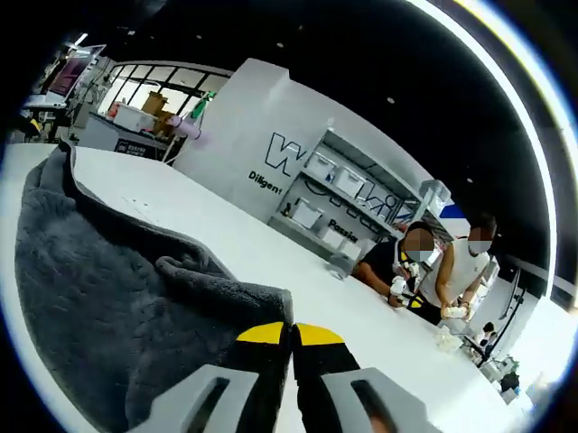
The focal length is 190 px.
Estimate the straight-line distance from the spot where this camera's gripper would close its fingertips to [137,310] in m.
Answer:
0.17

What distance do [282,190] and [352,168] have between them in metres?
1.16

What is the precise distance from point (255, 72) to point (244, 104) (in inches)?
25.61

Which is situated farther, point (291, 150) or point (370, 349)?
point (291, 150)

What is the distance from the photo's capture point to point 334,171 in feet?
7.61

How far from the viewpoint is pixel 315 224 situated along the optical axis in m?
2.77

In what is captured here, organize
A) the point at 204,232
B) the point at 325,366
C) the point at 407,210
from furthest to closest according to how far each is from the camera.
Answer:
1. the point at 407,210
2. the point at 204,232
3. the point at 325,366

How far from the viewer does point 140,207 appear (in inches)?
13.16

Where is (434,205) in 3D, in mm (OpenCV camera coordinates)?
(2299, -417, 2344)

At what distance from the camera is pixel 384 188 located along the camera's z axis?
9.659 ft

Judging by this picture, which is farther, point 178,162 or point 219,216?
point 178,162

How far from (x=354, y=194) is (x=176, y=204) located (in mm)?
1967

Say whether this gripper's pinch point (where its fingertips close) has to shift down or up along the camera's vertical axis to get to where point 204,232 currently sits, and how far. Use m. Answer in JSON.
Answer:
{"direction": "up", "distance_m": 0.053}

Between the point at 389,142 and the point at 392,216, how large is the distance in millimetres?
1310

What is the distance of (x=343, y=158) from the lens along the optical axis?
267.8 centimetres

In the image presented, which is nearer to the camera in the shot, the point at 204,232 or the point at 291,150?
the point at 204,232

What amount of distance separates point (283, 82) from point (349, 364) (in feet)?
10.94

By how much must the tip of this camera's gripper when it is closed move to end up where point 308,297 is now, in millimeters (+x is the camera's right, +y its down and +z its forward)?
(35, 109, 325)

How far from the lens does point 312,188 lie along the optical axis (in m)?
2.82

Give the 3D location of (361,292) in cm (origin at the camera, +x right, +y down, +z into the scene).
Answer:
(31.9, 27.2, 76.9)

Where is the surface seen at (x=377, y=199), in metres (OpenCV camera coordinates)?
(1.518, -0.545, 2.987)

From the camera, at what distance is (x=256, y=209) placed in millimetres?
2809

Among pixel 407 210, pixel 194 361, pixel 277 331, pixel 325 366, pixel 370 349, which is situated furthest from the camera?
pixel 407 210

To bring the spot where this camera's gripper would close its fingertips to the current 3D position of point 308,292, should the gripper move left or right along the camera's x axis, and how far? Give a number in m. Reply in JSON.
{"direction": "right", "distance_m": 0.038}

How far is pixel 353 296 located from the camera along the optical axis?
65.7 cm

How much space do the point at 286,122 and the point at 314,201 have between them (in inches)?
52.22

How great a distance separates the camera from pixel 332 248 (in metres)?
2.24
